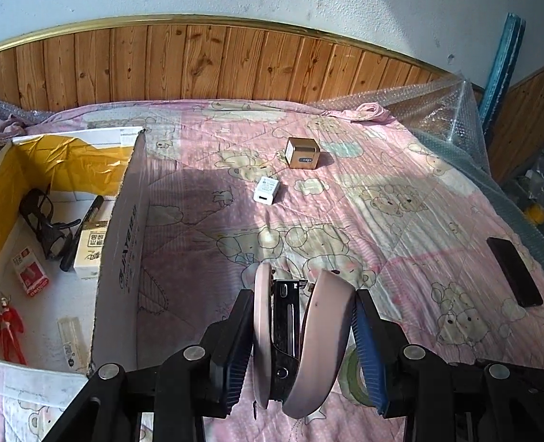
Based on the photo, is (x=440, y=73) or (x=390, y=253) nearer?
(x=390, y=253)

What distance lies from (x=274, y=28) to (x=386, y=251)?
0.565 m

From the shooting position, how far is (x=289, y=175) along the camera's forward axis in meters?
0.528

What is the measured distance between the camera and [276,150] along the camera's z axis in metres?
0.586

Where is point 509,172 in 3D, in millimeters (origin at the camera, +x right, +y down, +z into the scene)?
(1388, -292, 1296)

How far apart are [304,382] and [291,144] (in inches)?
19.09

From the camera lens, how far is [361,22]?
2.033 feet

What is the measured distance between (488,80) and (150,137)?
45.60 inches

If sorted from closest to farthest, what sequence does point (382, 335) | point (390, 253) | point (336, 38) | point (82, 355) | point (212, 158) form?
point (382, 335) → point (82, 355) → point (390, 253) → point (212, 158) → point (336, 38)

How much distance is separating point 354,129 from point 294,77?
214 millimetres

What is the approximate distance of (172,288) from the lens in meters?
0.323

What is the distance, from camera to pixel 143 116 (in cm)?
61.1

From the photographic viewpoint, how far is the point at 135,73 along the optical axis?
0.582m

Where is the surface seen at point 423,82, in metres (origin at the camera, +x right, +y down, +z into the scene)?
(0.481, -0.455, 0.785)

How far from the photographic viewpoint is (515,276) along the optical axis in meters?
0.413

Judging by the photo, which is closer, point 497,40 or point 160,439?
point 160,439

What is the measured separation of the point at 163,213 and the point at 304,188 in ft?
0.792

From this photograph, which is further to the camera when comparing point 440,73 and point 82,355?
point 440,73

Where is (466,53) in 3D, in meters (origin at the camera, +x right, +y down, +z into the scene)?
(0.649, -0.584, 0.721)

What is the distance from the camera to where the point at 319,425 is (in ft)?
0.759

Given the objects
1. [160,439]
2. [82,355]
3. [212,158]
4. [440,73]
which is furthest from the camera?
[440,73]

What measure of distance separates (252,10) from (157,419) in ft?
2.409

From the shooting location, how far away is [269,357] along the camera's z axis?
0.096 metres
